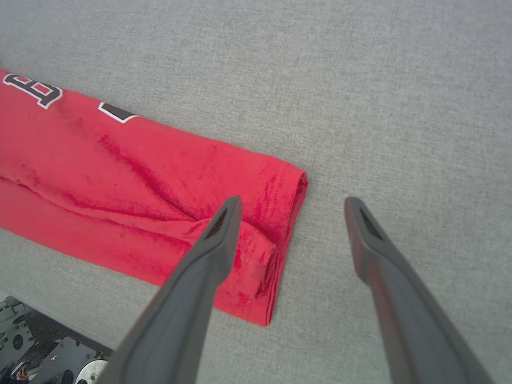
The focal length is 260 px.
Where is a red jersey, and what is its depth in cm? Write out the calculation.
Position in the image: (110, 176)
Opposite edges: (81, 259), (134, 114)
Apparent span = sqrt((134 - 81)**2 + (259 - 114)**2) = 154 px
True span ~ 12.4 cm
Depth = focal length * true span / apparent span = 260 * 12.4 / 154 = 20.9 cm
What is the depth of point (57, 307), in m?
0.221
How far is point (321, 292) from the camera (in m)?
0.173
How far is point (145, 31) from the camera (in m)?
0.239
